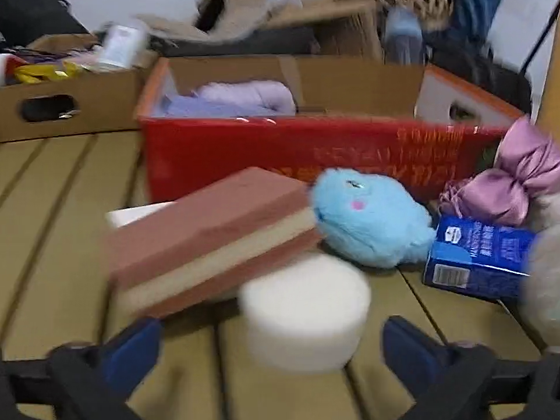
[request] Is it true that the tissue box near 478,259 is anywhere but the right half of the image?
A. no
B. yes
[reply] A. no
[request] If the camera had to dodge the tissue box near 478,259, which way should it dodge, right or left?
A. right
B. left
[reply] B. left
